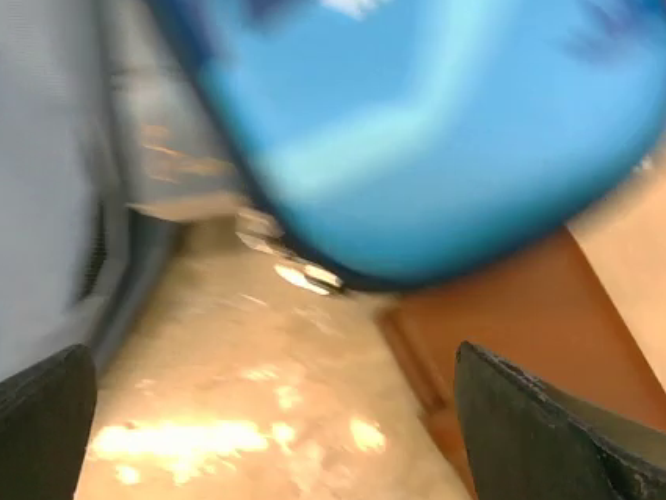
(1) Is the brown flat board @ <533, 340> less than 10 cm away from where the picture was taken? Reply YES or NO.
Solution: NO
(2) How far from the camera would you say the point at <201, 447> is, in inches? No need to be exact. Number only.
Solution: 11
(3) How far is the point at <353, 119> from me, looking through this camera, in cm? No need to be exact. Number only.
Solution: 14
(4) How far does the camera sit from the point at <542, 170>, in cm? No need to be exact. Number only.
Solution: 13
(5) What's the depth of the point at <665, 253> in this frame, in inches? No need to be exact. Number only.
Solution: 10
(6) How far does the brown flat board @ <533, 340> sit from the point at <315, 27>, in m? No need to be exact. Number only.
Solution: 0.15
